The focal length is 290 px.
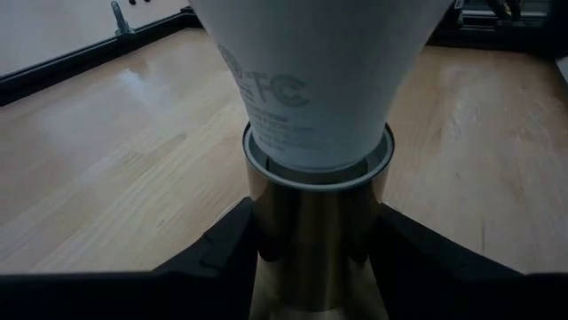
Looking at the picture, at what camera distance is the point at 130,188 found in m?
0.175

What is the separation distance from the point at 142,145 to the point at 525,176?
24.8 centimetres

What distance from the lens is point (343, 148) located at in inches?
2.47

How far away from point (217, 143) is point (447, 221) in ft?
0.491

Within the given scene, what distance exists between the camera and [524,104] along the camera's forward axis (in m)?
0.221

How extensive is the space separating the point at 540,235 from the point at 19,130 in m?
0.366

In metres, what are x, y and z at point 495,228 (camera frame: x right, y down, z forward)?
(0.102, 0.033, 0.138)

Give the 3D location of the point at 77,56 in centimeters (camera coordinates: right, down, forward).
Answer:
(-24.7, -12.4, 33.6)

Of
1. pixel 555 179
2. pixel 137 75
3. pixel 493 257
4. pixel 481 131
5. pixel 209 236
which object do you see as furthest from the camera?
pixel 137 75

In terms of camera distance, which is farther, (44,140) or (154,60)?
(154,60)

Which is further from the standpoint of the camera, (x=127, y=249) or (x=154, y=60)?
(x=154, y=60)

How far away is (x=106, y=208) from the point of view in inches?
6.41

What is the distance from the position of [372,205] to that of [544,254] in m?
0.109

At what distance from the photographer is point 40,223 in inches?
6.20

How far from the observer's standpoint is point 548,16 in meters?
0.289

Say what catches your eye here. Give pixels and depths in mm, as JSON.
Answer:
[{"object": "brass socket", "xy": [317, 235], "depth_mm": 76}]

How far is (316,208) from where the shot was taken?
2.74 inches

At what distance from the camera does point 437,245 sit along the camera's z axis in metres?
0.069
